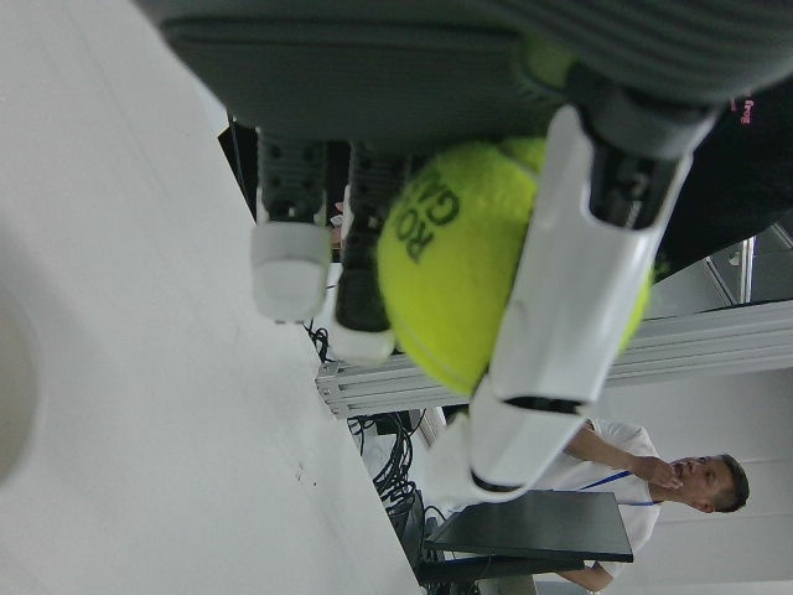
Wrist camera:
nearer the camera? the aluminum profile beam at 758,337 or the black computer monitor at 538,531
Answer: the aluminum profile beam
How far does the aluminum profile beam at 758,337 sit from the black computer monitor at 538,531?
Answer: 648 millimeters
